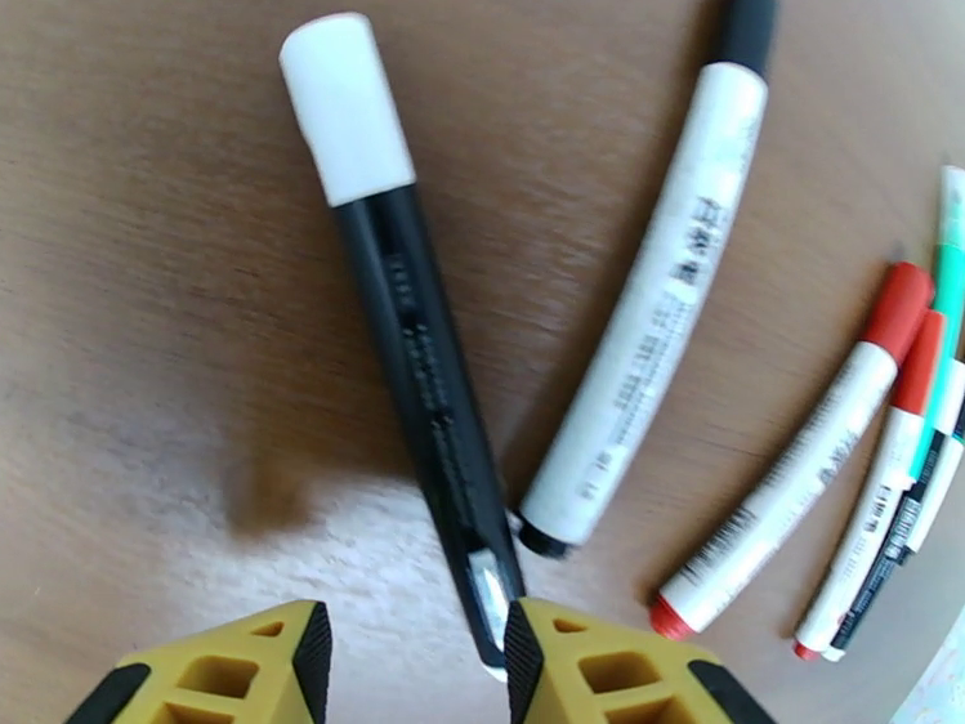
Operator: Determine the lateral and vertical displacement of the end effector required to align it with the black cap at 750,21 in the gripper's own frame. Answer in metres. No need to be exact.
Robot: right 0.07 metres, then up 0.11 metres
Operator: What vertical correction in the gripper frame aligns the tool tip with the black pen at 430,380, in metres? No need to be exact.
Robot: up 0.04 metres
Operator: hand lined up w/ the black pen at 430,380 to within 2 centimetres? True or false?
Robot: false
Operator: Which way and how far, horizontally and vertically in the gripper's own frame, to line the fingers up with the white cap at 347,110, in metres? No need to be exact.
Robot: left 0.01 metres, then up 0.08 metres
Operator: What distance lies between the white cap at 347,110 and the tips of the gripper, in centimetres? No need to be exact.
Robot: 9 centimetres
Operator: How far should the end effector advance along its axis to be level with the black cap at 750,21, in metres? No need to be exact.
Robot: 0.05 metres
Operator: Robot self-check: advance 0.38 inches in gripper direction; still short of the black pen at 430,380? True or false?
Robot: true
